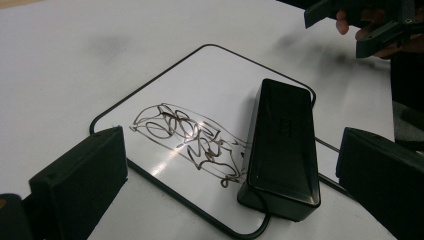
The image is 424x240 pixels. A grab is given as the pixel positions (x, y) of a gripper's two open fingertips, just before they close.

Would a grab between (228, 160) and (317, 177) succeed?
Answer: Yes

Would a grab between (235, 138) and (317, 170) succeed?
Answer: Yes

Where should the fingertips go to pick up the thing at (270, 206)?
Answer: [[231, 135], [319, 155]]

